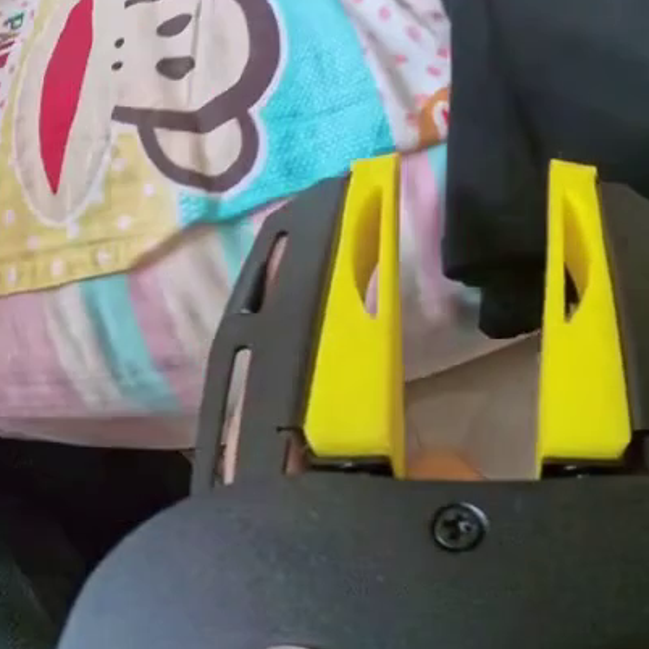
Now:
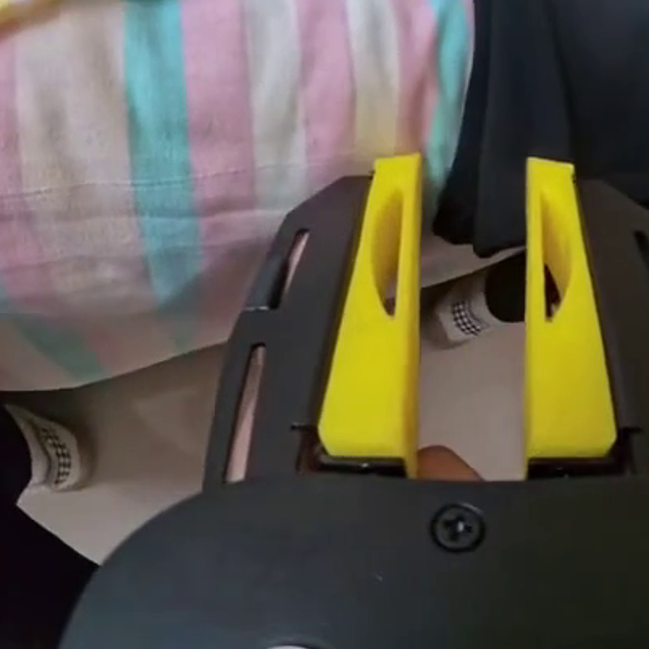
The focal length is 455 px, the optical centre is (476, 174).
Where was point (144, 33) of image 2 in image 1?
[233, 245]
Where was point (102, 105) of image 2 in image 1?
[220, 297]
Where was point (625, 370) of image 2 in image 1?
on the gripper
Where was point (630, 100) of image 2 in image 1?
out of view
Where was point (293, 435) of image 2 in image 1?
on the gripper
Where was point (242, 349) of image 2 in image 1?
on the gripper
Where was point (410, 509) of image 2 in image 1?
on the gripper
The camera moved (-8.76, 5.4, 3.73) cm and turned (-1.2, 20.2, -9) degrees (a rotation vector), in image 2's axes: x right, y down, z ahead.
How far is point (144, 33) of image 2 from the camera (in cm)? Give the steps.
Match in image 1: (233, 245)
Lens distortion: too large to triangulate
Depth by eye ≈ 11.9 cm
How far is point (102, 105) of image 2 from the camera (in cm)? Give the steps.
Match in image 1: (220, 297)
Lens distortion: too large to triangulate
Depth by eye ≈ 11.2 cm
